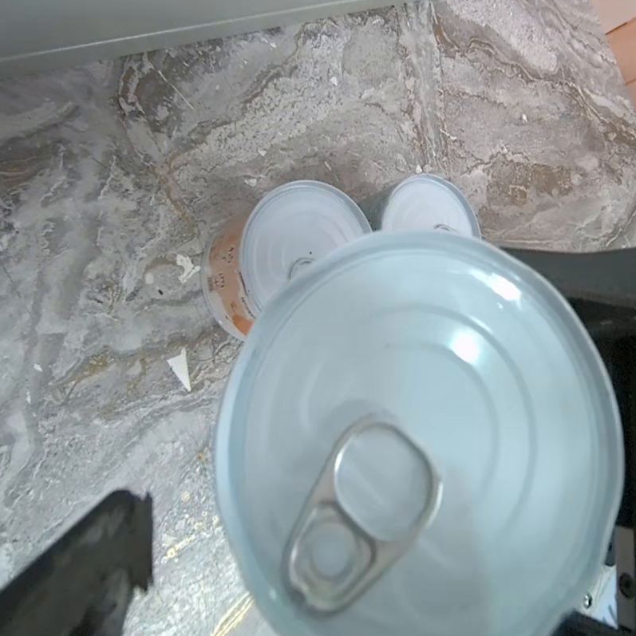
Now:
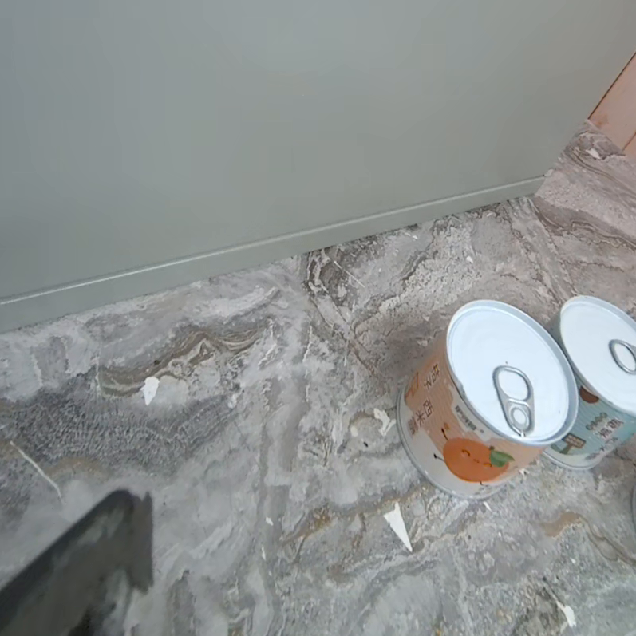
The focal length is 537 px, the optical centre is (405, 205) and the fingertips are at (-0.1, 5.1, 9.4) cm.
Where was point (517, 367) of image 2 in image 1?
[320, 260]
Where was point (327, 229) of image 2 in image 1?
[154, 36]
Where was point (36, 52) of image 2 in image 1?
out of view
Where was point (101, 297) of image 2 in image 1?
out of view
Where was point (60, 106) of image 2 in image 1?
out of view
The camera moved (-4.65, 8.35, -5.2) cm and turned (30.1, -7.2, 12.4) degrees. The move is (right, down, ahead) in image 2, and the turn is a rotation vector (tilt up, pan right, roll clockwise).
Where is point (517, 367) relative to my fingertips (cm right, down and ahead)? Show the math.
In image 1: (320, 260)
Lens distortion: small
Corrected for the turn = (320, 260) rotated by (-30.1, 7.2, -12.4) degrees = (430, 604)
Shift in y = 604 − 367 = 237 px
Pixels from centre = 604 − 205 = 399 px
Depth = (focal length × move down − pixels from centre × move ahead) ÷ shift = (537 × 8.35 − 399 × (-5.2)) ÷ 237 = (4483.95 − (-2074.8)) ÷ 237 = 6558.75 ÷ 237 = 27.7 cm
Right of the camera ≈ 5.8 cm
Down from the camera ≈ 7.8 cm
From the fingertips = (right, down, depth) − fingertips = (5.8, 7.8, 27.7) − (-0.1, 5.1, 9.4) = (5.9, 2.7, 18.3) cm
If I closed now, would that point be between the fingertips? no
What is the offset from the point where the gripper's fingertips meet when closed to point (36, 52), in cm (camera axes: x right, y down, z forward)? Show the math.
In image 1: out of view, so can't triangulate
Depth ≈ 17.0 cm
Right of the camera ≈ -11.7 cm
Down from the camera ≈ -4.6 cm
From the fingertips = (right, down, depth) − fingertips = (-11.7, -4.6, 17.0) − (-0.1, 5.1, 9.4) = (-11.6, -9.7, 7.6) cm
If I closed now, would that point be between the fingertips? no
